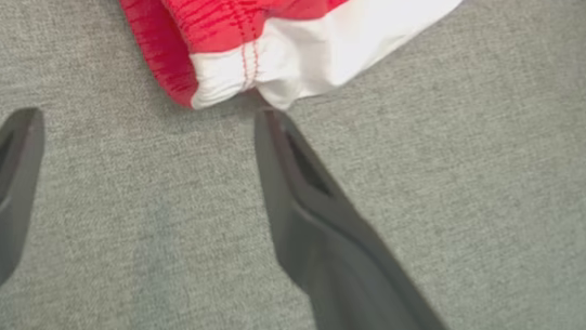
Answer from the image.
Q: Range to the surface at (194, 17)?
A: 13.6 cm
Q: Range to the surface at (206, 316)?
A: 16.5 cm
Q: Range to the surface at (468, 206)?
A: 22.4 cm
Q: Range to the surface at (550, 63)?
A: 25.6 cm
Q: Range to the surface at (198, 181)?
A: 16.6 cm
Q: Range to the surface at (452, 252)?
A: 21.9 cm
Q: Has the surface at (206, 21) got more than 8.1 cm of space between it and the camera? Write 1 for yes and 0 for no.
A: 1
